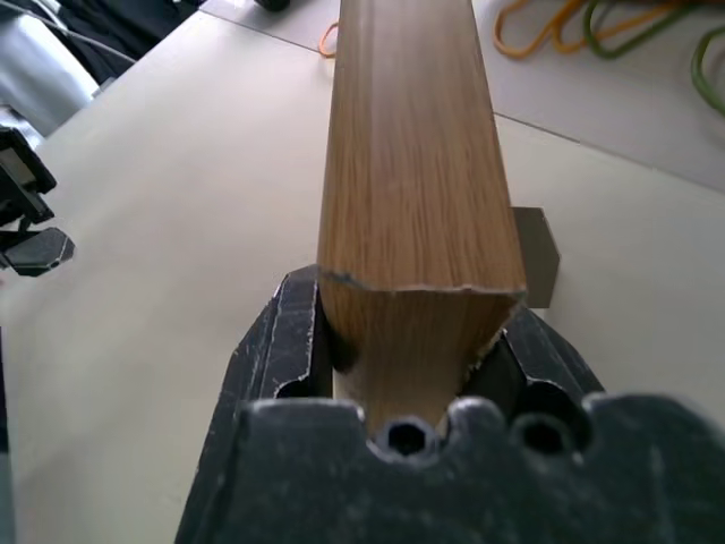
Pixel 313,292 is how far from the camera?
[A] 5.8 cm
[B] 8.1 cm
B
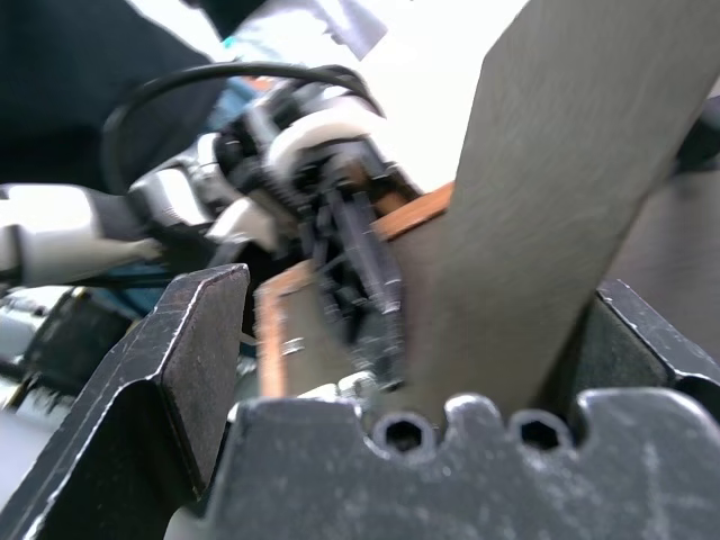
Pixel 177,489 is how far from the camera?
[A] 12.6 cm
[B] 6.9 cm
B
